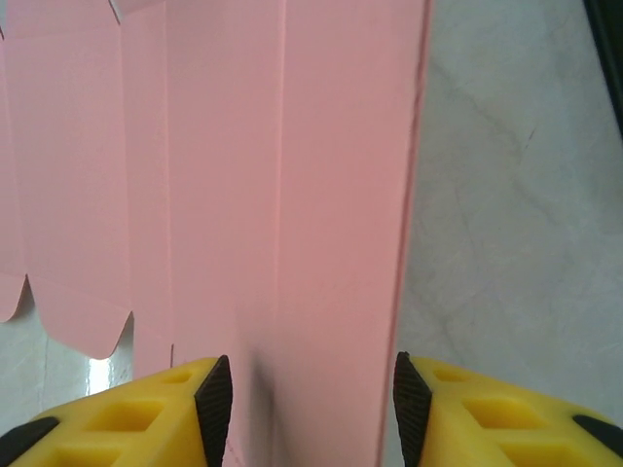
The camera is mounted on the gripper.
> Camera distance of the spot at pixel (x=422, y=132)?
285 millimeters
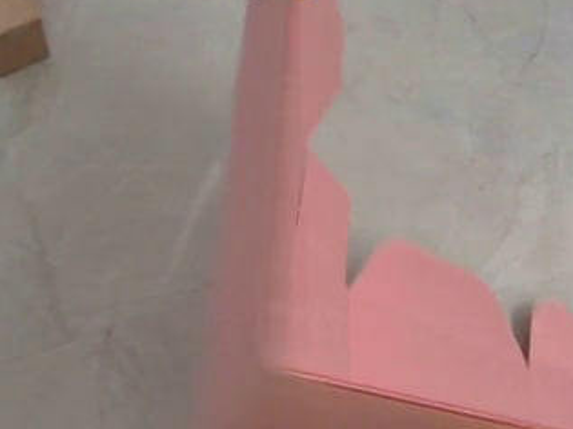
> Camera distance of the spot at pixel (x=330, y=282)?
333 millimeters
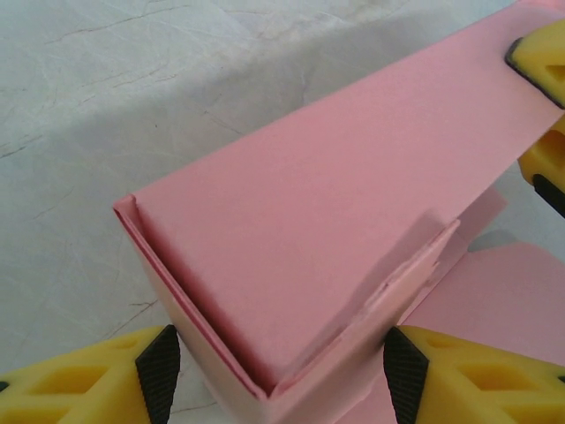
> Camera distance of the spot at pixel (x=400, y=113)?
84 millimeters
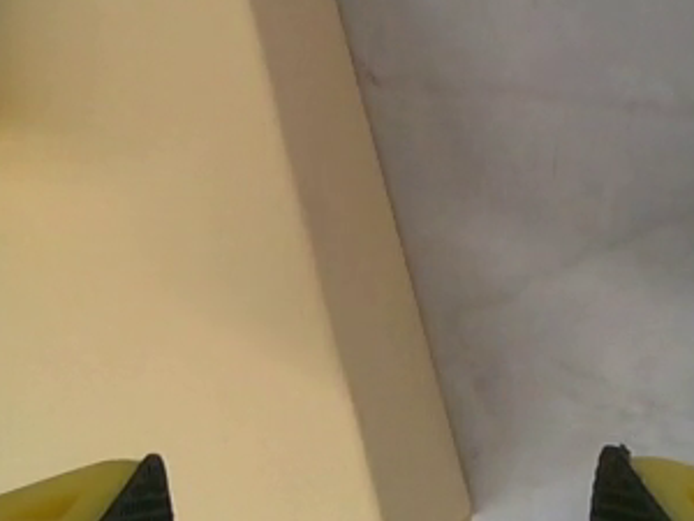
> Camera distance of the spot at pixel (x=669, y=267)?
156 millimeters
